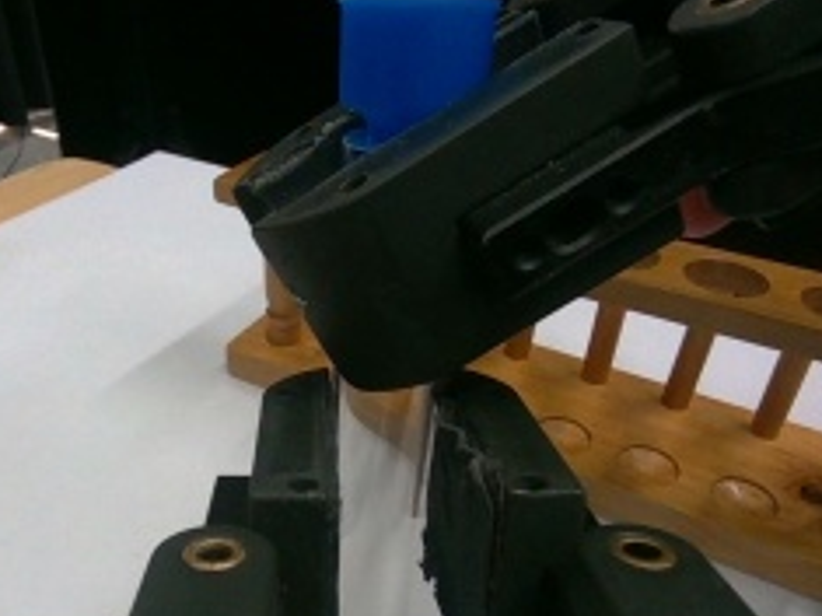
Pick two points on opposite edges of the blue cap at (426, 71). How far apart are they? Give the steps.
Real span ≈ 1.3 cm
Opposite edges: (341, 71), (487, 71)
Span in pixels = 487 − 341 = 146 px
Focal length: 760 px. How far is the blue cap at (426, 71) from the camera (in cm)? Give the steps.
Distance = focal length × real span / span in pixels = 760 × 1.3 / 146 = 6.8 cm
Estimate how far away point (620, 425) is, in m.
0.28
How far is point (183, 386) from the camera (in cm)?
31.4
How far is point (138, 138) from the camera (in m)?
1.37
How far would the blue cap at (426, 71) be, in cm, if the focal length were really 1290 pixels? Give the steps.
Distance = focal length × real span / span in pixels = 1290 × 1.3 / 146 = 11.5 cm
